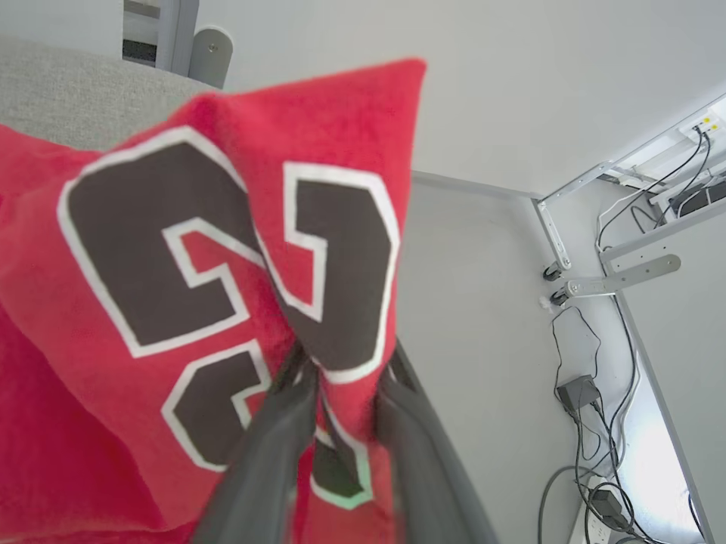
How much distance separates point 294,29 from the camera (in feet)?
1.485

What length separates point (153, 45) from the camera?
385 millimetres

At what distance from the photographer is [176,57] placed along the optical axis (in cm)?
42.5

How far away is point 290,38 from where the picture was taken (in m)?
0.464

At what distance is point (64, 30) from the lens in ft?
1.015

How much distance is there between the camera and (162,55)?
40.4cm

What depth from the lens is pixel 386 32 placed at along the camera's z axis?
1.613 feet
